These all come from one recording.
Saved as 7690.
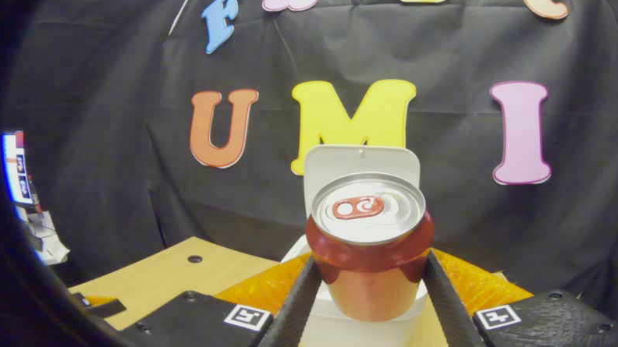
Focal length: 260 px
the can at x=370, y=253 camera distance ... 10.1cm
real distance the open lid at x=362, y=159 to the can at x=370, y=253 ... 29.5cm
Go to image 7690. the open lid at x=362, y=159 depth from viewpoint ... 38.2cm
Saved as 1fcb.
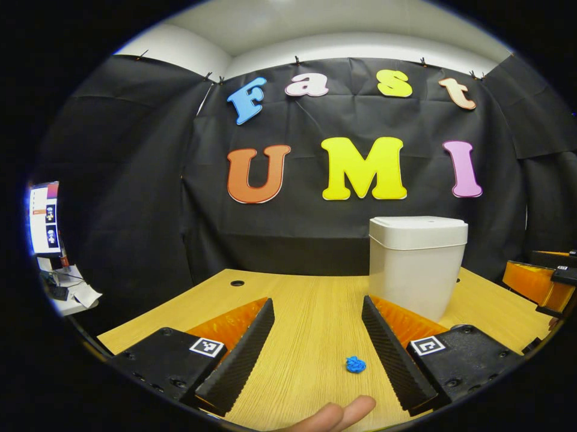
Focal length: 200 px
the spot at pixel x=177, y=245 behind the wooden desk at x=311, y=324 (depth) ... 42.5cm
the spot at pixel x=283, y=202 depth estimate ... 71.9cm
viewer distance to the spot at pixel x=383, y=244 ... 29.6cm
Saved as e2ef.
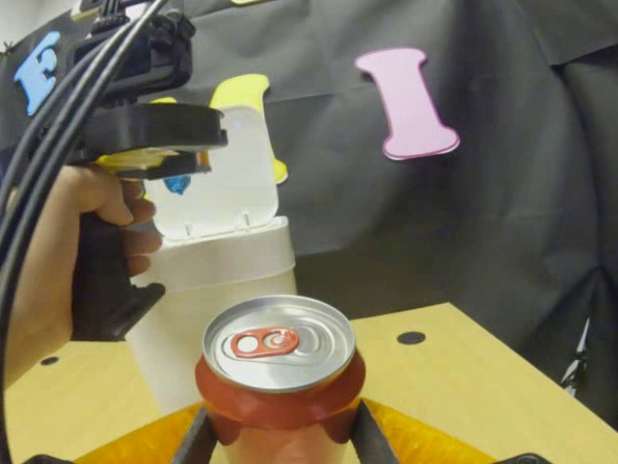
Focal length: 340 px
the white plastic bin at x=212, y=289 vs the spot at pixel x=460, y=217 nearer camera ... the white plastic bin at x=212, y=289
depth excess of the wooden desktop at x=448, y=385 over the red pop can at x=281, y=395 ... 29.7cm
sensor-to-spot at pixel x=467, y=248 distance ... 66.9cm
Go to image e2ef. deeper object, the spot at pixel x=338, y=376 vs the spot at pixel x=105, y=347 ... the spot at pixel x=105, y=347
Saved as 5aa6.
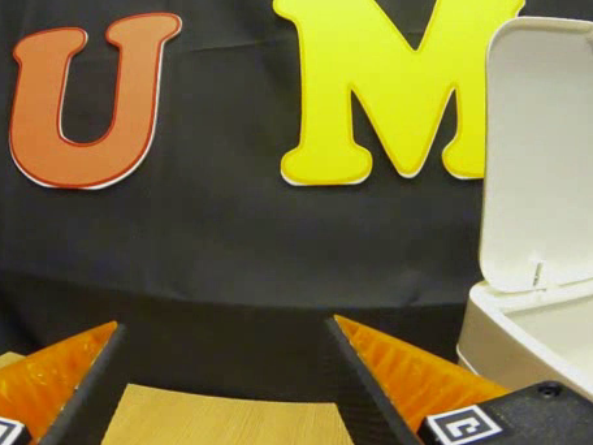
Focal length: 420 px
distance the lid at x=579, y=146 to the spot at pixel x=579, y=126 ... 1.3cm
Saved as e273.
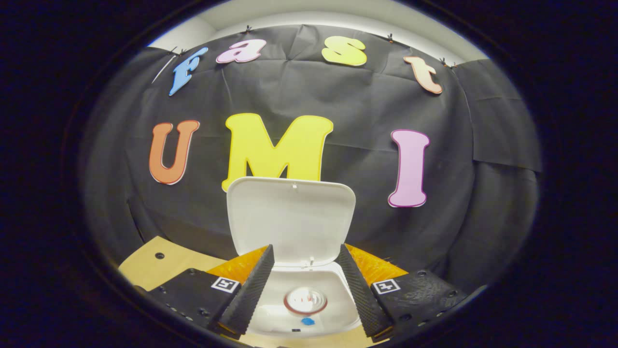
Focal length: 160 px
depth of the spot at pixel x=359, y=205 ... 46.4cm
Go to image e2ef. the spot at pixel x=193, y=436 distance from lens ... 9.5cm
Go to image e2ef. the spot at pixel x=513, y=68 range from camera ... 59.3cm
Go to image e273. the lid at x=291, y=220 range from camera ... 21.4cm
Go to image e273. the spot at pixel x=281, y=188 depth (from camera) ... 19.9cm
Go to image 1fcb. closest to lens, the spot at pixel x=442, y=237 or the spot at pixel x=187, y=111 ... the spot at pixel x=442, y=237
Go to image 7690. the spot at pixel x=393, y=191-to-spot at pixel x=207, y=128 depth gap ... 72.3cm
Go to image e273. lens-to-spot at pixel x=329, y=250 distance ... 24.2cm
